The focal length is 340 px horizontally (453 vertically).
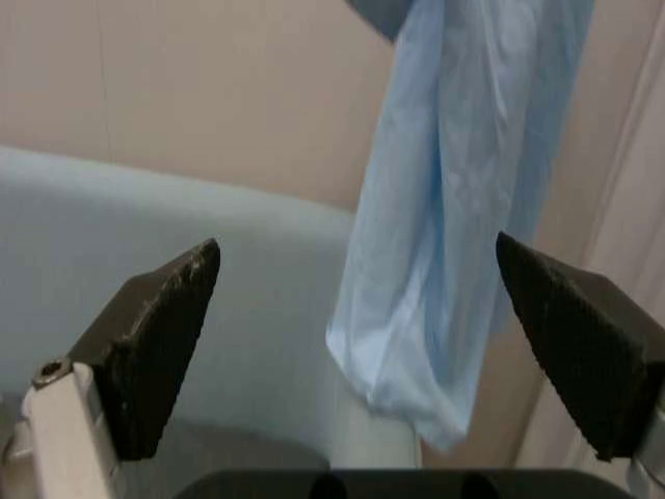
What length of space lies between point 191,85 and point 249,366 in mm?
447

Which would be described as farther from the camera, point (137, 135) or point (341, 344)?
point (137, 135)

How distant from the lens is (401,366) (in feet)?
1.265

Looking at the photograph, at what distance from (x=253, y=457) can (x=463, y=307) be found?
1.829 ft

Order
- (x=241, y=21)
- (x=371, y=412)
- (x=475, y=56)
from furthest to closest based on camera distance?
(x=241, y=21), (x=371, y=412), (x=475, y=56)

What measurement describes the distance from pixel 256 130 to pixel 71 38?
383 mm

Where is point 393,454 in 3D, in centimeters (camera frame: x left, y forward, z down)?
(-7.0, 37.0, 16.8)

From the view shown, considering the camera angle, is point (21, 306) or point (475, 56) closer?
point (475, 56)

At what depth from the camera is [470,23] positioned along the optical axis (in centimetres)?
28.0

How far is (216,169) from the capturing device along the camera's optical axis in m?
0.738

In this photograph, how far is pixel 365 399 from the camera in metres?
0.410

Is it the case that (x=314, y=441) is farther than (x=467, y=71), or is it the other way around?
(x=314, y=441)

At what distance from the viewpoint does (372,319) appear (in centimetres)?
40.1

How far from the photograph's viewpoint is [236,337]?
698mm

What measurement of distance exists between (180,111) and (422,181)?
22.05 inches

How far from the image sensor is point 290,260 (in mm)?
648

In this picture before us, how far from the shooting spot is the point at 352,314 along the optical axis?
1.349 ft

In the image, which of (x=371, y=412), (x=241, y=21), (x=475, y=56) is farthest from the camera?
(x=241, y=21)

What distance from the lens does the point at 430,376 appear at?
0.383 metres

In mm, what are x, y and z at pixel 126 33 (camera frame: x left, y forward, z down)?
(397, 661, -317)

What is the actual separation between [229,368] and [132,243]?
26.8 centimetres

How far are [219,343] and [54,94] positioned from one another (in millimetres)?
519

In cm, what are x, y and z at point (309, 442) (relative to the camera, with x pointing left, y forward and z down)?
(4.5, 76.4, 32.5)
